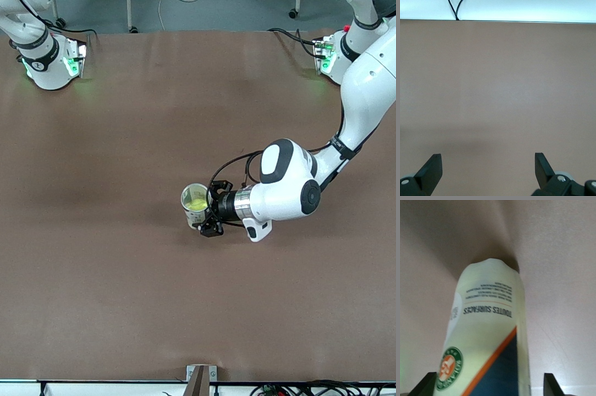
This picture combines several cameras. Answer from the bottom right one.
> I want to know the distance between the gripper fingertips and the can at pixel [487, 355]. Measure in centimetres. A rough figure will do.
6 centimetres
